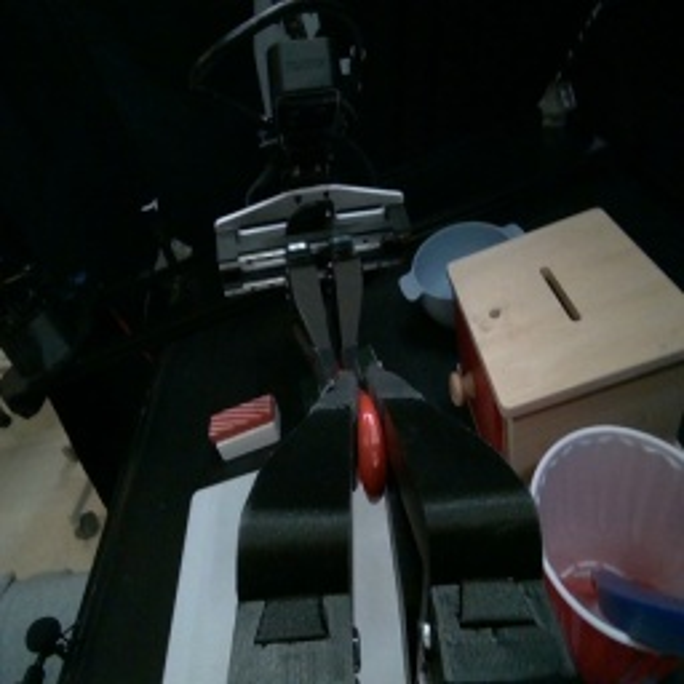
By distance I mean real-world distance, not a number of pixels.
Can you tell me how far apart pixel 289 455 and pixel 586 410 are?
293mm

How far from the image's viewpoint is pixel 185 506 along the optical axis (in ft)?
1.567

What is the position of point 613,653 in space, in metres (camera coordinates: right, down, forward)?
(0.143, 0.122, 0.218)

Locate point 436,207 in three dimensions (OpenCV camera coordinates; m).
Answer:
(0.157, -0.168, 0.693)

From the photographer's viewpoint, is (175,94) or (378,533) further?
(175,94)

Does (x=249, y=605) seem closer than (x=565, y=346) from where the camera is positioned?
Yes

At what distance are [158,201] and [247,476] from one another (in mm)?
416

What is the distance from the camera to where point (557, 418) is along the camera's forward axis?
31.1 cm

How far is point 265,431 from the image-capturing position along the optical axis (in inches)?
19.43

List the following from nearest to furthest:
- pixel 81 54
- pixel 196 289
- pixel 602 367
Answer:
pixel 602 367 < pixel 81 54 < pixel 196 289

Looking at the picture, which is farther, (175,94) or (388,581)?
(175,94)

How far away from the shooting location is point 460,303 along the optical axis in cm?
38.3

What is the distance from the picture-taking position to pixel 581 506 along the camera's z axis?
0.296 meters

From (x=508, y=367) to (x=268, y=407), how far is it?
279 mm

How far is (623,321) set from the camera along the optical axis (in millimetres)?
313

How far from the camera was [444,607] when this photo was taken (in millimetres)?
70

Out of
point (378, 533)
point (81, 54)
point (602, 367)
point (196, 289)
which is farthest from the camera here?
point (196, 289)

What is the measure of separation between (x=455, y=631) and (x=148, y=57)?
0.711 meters

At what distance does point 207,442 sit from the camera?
534 millimetres

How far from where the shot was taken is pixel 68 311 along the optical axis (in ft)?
2.089

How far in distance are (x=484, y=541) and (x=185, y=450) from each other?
0.522 m

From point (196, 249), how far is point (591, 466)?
0.660m

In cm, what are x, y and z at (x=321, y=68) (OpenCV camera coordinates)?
(-1.3, -13.2, 26.8)
